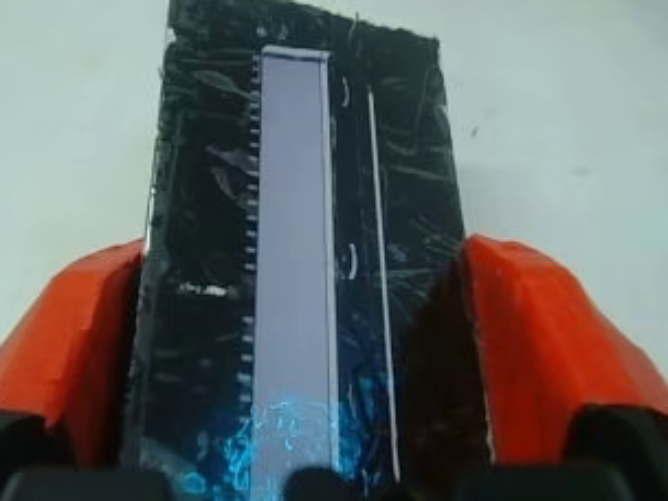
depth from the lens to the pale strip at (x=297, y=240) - 11.4 cm
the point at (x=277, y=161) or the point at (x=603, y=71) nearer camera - the point at (x=277, y=161)
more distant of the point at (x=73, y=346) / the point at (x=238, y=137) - the point at (x=238, y=137)
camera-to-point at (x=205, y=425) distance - 9.1 cm
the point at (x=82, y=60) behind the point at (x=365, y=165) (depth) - 7.0 cm
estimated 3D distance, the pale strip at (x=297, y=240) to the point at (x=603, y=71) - 14.9 cm
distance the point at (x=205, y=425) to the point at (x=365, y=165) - 6.0 cm
